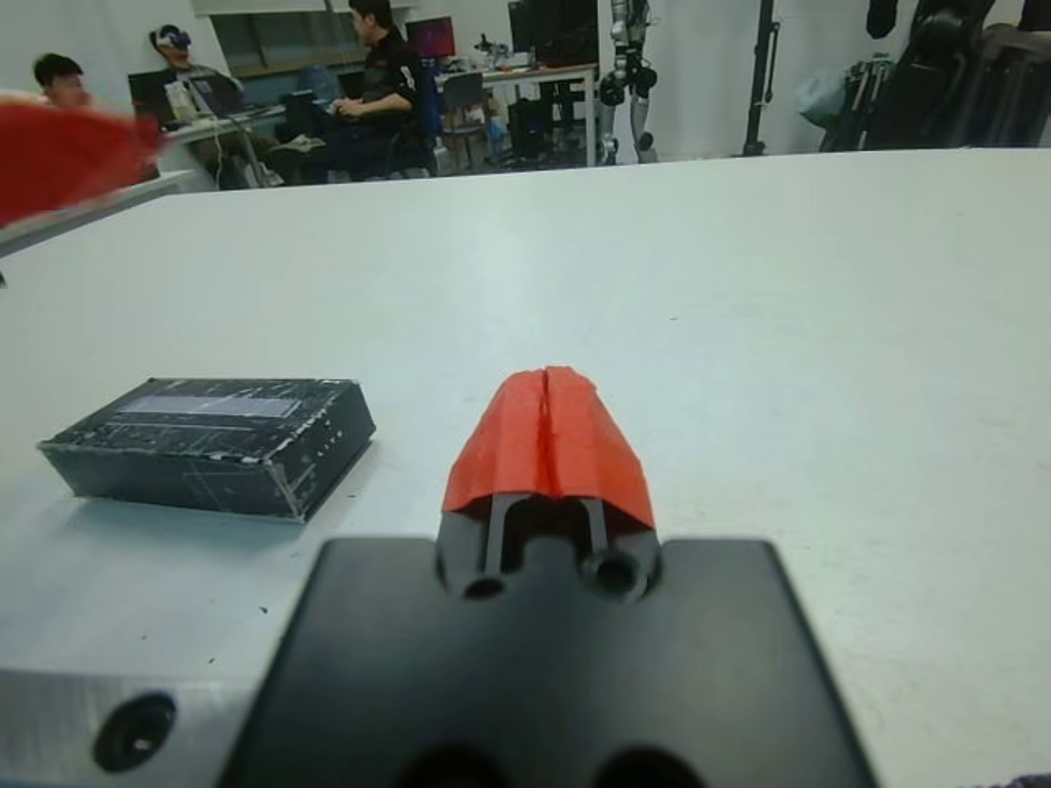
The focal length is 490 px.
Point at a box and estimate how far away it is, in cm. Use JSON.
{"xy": [247, 447], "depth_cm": 16.8}
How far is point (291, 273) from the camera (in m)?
0.40
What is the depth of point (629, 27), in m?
1.78
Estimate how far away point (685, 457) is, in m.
0.18
